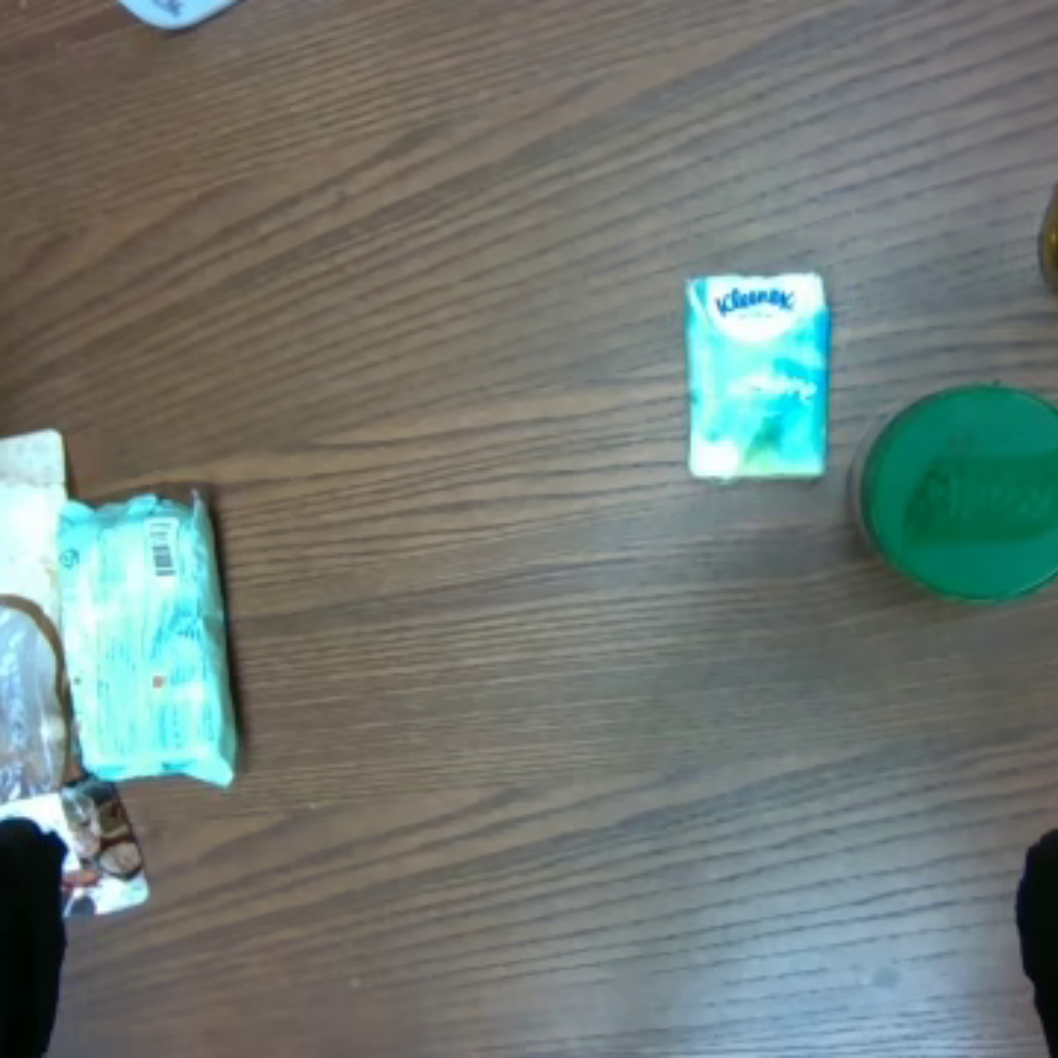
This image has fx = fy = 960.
To get to the teal packet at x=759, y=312, does the green-lidded jar need to travel up or down in the frame?

up

Which way, left or right, should the green-lidded jar be dragged across the image to reach the teal packet?

left

Is the teal packet over 2 cm across? Write 1 for yes and 0 for no.

1

